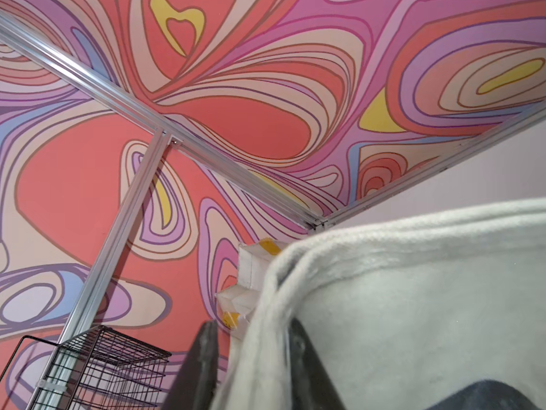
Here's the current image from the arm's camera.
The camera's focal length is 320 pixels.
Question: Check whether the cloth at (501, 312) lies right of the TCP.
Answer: yes

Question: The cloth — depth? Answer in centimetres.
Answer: 11.8

